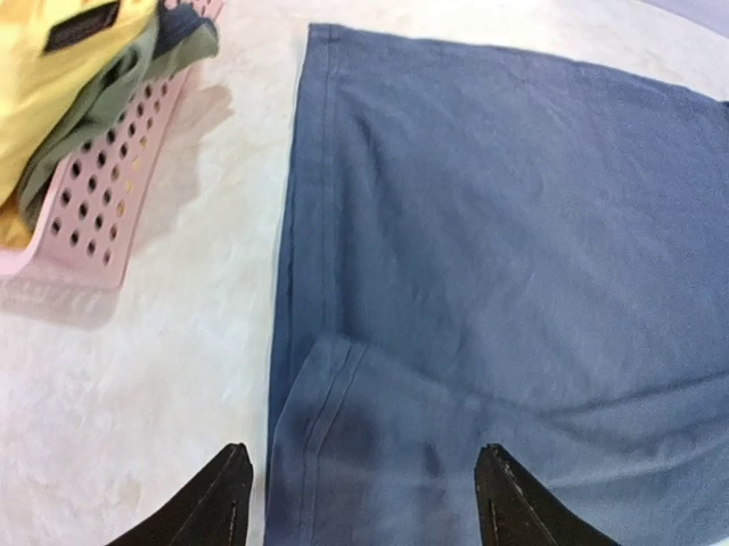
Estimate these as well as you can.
Question: i need the depth for the spot at pixel 456,64
Reply in plain English.
Answer: The camera sees the spot at pixel 456,64 at a depth of 0.249 metres.

Question: Say the depth of the spot at pixel 680,232. Reply in plain English.
Answer: From where the picture was taken, the spot at pixel 680,232 is about 0.208 metres away.

Question: What's the distance from my viewpoint to the spot at pixel 128,253? Reply in plain English.
Answer: The range from the camera to the spot at pixel 128,253 is 0.207 metres.

